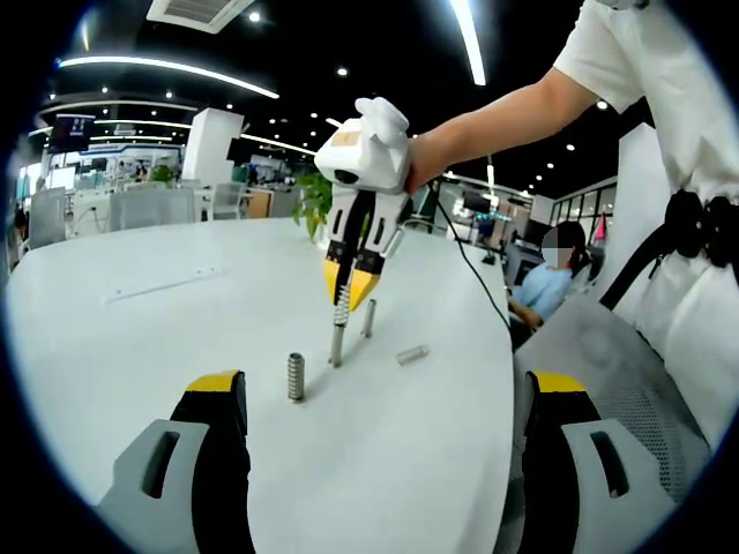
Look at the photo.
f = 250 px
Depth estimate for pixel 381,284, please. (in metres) 0.587 metres
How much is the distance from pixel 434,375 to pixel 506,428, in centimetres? 12.0 centimetres
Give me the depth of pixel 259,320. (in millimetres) 326 millimetres
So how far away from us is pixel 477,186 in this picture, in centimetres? 573.3 centimetres
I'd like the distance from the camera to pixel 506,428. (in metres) 0.208 metres
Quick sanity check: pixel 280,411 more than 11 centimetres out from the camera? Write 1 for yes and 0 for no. 1
